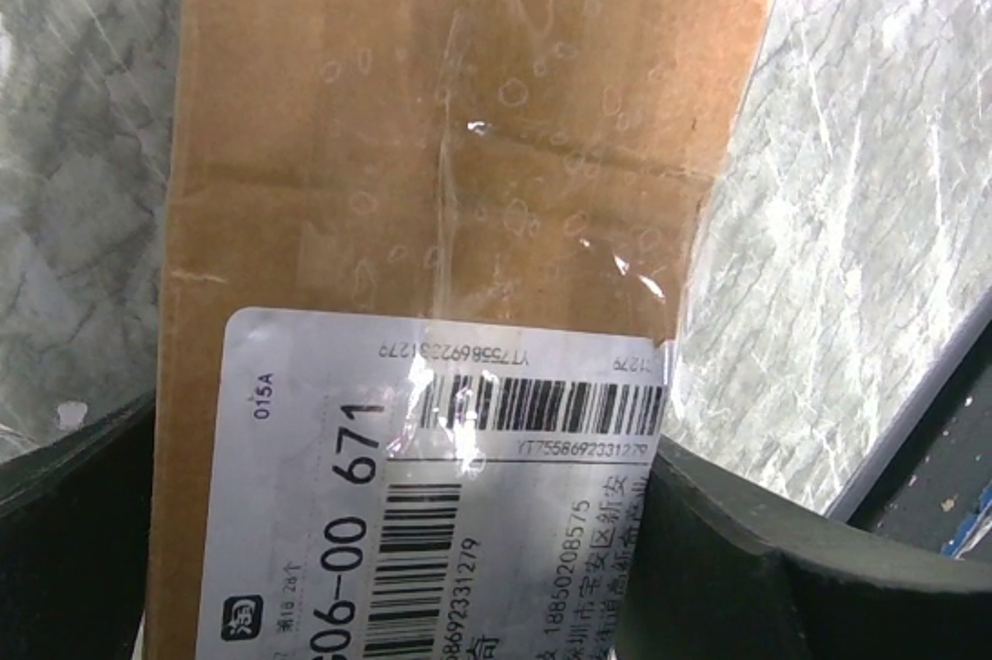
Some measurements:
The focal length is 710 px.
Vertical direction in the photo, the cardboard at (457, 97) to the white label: down.
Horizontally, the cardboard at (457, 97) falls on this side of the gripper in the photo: right
